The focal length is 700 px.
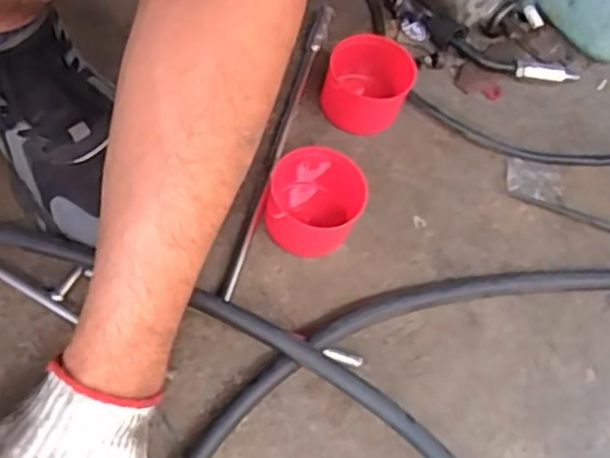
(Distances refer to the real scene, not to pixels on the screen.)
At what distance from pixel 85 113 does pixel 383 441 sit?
0.292 m

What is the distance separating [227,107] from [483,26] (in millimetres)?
378

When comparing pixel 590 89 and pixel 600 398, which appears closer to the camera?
pixel 600 398

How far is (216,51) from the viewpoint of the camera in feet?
1.079

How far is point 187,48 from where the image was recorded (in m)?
0.330

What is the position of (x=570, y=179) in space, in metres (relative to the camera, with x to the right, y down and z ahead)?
(0.206, -0.041, 0.591)

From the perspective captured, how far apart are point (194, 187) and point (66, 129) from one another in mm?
161

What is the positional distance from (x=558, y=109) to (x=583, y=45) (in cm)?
6.9

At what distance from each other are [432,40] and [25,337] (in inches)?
16.82

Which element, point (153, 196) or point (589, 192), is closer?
point (153, 196)

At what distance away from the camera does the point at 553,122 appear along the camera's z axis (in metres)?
0.628

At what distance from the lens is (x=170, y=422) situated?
0.446 metres

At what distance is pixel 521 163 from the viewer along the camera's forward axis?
0.588 meters

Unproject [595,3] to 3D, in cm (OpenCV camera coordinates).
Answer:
(23.8, -18.9, 61.6)

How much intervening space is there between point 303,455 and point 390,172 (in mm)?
237

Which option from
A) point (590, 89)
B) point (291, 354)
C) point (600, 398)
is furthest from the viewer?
point (590, 89)

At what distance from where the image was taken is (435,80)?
62.7 centimetres

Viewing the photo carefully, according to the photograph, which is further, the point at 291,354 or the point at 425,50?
the point at 425,50

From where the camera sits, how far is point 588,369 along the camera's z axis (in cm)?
51.3

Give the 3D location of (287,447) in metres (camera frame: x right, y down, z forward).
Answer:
(-0.014, 0.136, 0.446)

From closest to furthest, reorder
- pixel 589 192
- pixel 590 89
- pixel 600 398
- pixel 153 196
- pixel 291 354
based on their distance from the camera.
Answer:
pixel 153 196 < pixel 291 354 < pixel 600 398 < pixel 589 192 < pixel 590 89

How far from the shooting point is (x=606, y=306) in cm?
54.6

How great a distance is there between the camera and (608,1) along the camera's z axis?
1.990 feet
